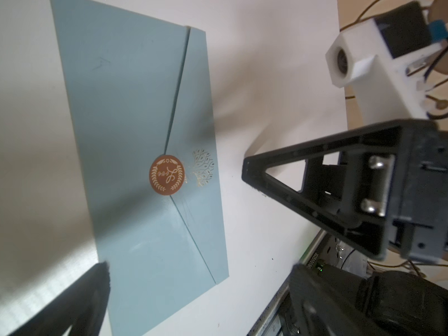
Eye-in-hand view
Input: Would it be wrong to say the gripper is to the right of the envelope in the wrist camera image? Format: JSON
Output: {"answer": "no"}
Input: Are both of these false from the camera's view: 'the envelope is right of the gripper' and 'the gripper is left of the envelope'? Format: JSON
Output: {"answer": "yes"}
